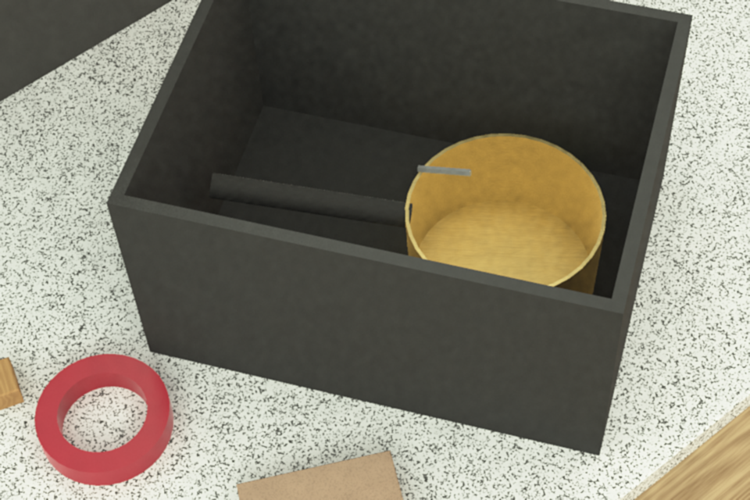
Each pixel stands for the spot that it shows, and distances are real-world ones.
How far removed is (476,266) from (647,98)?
0.695 ft

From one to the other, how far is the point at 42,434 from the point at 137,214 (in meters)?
0.232

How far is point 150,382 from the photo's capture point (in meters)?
1.366

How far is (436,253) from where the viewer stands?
4.761ft

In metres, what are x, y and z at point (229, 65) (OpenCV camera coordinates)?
(-0.129, -0.164, 1.428)

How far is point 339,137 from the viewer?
153.7 centimetres

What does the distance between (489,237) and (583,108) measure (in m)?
0.144

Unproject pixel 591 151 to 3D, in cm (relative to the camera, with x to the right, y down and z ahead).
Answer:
(20.0, -9.1, 148.0)

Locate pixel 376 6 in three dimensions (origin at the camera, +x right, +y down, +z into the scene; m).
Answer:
(0.002, -0.212, 1.402)

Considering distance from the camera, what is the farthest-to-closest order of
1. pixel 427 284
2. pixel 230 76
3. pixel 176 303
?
pixel 230 76 → pixel 176 303 → pixel 427 284

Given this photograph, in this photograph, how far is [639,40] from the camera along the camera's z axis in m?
1.345

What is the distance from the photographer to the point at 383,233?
57.90 inches

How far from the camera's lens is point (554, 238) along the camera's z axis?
1456 mm

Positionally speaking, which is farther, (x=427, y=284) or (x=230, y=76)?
(x=230, y=76)

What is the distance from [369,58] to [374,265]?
1.063 ft

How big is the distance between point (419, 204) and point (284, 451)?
24.8 centimetres

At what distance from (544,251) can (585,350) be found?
0.249 metres

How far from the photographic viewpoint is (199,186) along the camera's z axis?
4.648 ft

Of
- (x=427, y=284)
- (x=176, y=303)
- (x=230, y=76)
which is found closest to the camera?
(x=427, y=284)

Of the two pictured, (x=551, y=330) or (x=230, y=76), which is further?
(x=230, y=76)

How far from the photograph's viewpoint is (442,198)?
144.9 cm

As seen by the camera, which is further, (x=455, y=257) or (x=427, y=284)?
(x=455, y=257)

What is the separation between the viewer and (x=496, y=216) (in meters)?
1.472
